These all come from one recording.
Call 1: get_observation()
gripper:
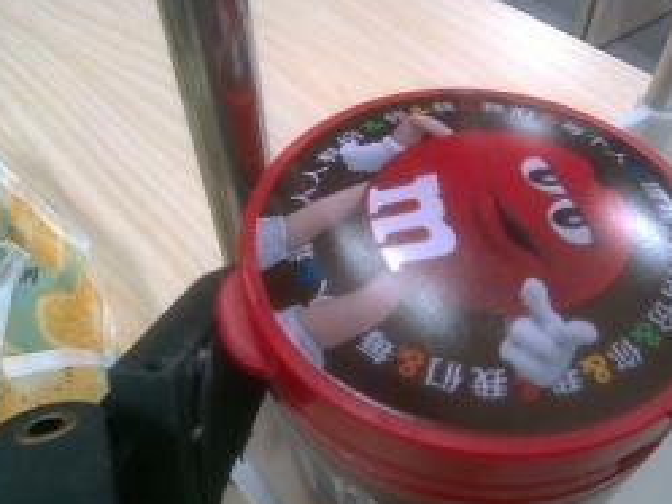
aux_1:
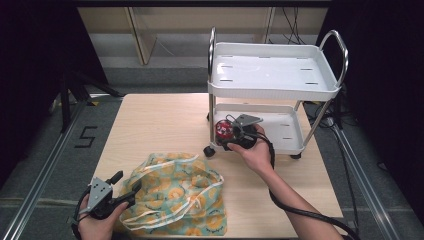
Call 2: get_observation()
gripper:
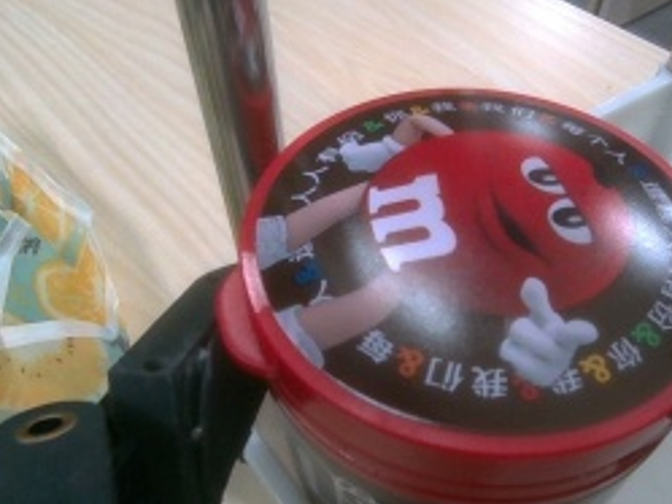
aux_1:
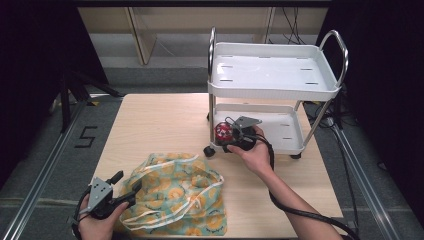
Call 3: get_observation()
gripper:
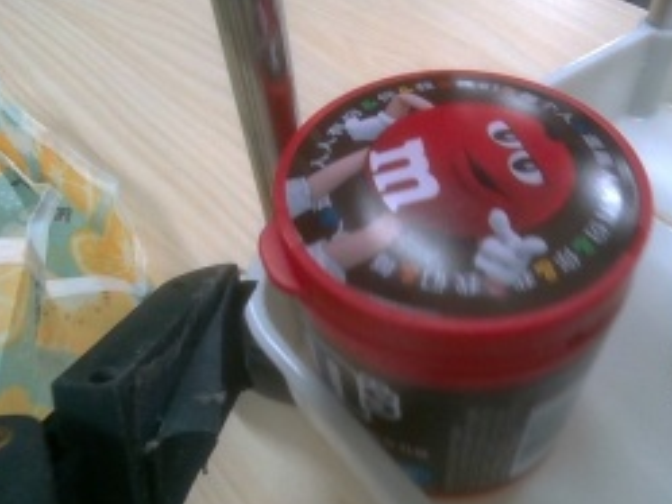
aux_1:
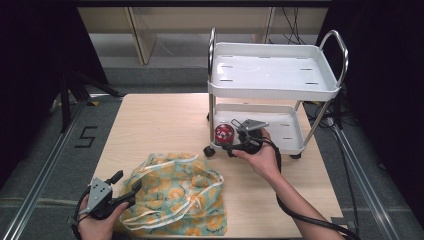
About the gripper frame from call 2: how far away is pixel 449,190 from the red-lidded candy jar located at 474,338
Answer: approximately 2.3 cm
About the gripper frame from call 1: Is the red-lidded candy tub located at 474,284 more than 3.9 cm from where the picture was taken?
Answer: yes
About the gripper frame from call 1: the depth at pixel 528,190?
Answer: approximately 8.0 cm
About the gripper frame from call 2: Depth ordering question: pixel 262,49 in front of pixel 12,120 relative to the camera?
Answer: yes
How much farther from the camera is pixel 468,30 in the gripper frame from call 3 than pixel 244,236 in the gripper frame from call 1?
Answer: 27.2 cm
